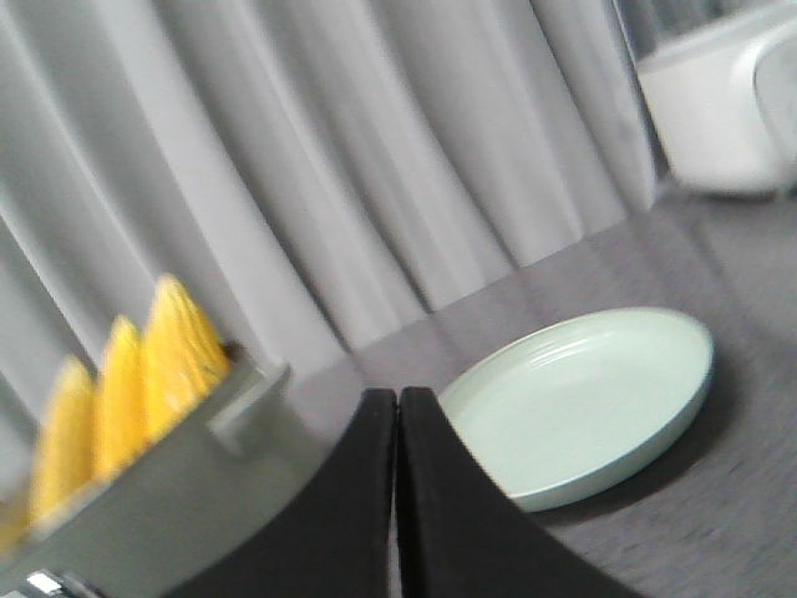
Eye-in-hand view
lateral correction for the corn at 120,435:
left
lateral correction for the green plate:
right
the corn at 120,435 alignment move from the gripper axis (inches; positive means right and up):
-8.1, -8.0
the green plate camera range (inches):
15.7
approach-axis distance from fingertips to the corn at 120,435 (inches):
11.5
